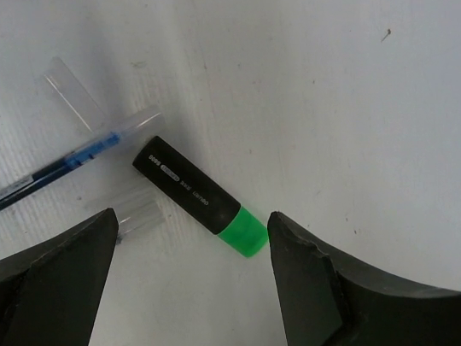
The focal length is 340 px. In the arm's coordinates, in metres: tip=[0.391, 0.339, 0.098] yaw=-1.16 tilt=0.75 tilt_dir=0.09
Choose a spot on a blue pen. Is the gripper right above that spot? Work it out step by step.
Blue pen: at (143, 124)
Spot straight below the gripper: (167, 188)
Error right in the picture ≈ -0.012 m
Error up in the picture ≈ 0.039 m
Picture right, in the arm's axes = (cos(yaw), sin(yaw)) = (cos(-1.16), sin(-1.16)) = (0.399, -0.917)
Picture up, in the arm's axes = (-sin(yaw), cos(yaw)) = (0.917, 0.399)
Move = error right × picture right + error up × picture up = -0.012 × (0.399, -0.917) + 0.039 × (0.917, 0.399) = (0.031, 0.027) m
New position = tip + move = (0.391, 0.339) + (0.031, 0.027) = (0.422, 0.366) m
Distance to move = √(0.031² + 0.027²) = 0.041 m
Lined up (within 0.02 m)? 0.041 ≥ 0.02, so no
